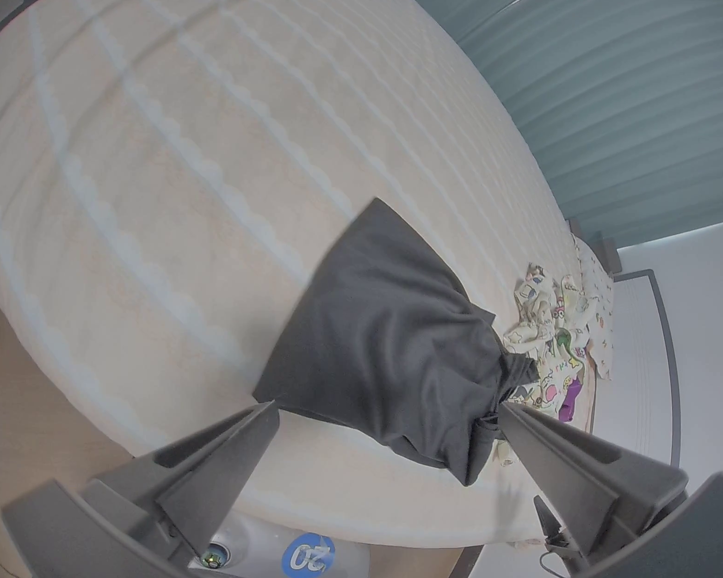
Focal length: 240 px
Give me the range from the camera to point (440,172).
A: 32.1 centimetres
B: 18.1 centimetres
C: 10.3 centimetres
A: 32.1 centimetres

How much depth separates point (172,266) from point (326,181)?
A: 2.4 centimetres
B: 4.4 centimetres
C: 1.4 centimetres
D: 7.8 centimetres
D: 7.8 centimetres

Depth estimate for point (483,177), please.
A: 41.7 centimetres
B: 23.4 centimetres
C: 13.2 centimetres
A: 41.7 centimetres

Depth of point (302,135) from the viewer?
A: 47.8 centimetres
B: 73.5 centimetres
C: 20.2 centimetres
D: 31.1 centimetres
C: 20.2 centimetres

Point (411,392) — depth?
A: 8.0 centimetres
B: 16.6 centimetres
B: 16.6 centimetres

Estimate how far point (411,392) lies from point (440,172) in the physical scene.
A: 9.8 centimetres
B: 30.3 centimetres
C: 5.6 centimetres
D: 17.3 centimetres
B: 30.3 centimetres

